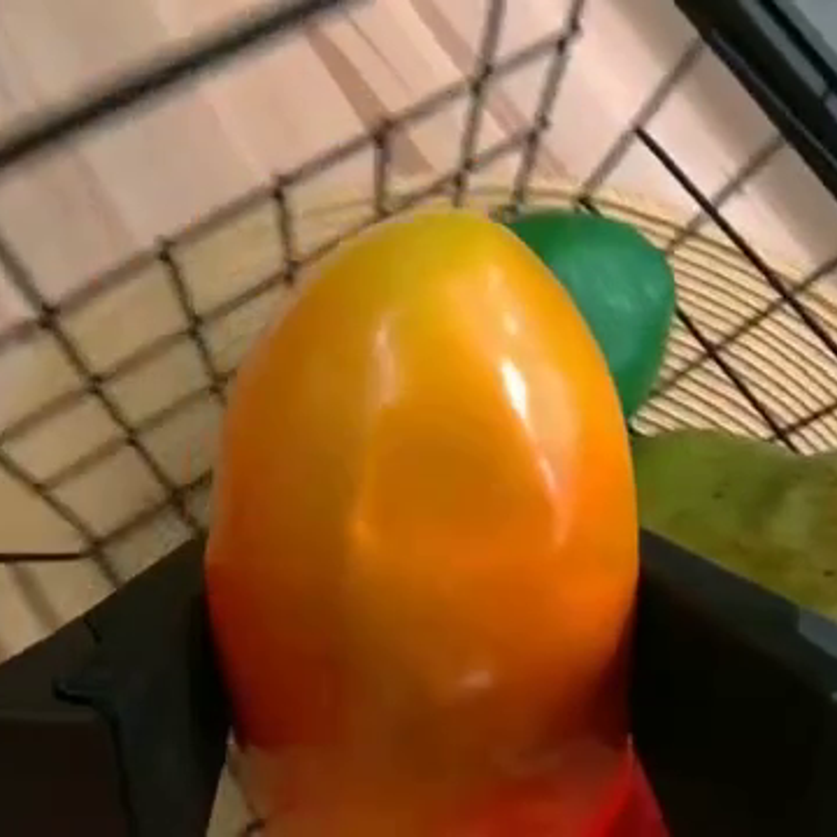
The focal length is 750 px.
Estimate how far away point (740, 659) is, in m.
0.068
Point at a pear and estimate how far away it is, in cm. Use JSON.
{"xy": [793, 524], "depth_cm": 14.4}
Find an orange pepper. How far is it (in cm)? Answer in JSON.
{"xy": [421, 491], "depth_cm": 7.0}
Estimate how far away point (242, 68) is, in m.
0.272
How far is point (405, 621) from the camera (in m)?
0.071
